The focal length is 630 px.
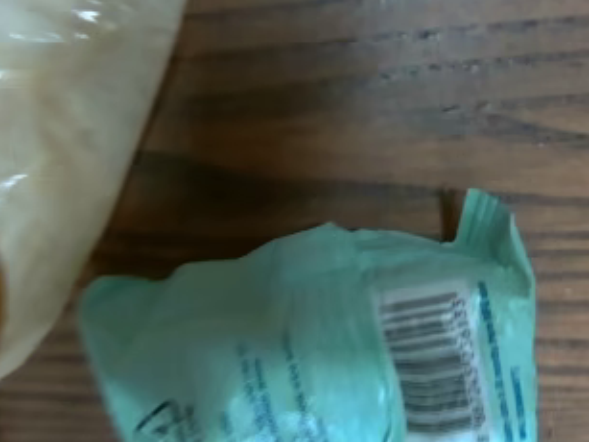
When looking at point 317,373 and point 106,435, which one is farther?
point 106,435

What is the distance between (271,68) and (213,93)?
0.011 m

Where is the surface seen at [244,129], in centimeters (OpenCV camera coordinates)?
(-0.9, -1.7, 11.7)

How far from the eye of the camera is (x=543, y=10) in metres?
0.113

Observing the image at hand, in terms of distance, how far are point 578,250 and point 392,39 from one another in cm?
5.5

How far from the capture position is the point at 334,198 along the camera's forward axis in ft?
0.392

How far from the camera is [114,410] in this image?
119 mm

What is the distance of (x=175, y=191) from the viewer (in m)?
0.119

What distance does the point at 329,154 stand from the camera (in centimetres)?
11.8

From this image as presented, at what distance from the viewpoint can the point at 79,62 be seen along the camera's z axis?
108mm

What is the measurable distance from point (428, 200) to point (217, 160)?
0.134ft

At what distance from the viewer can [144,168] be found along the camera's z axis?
0.118m

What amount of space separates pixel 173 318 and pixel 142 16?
0.175 feet

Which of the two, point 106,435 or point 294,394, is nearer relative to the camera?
point 294,394

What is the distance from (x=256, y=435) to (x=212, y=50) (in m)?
0.069

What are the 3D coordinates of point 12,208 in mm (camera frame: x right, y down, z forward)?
(-45, -2, 102)

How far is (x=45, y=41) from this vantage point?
10.5cm

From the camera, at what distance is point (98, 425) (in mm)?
129

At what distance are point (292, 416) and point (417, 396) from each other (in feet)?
0.076

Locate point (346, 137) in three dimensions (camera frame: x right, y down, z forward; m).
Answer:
(0.010, -0.015, 0.117)
